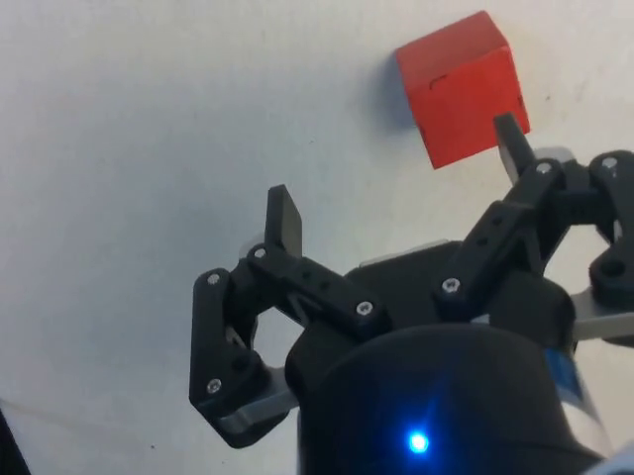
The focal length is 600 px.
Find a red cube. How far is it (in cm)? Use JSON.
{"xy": [461, 83], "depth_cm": 28.1}
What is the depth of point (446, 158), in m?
0.304
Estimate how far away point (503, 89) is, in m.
0.282
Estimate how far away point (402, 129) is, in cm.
35.1
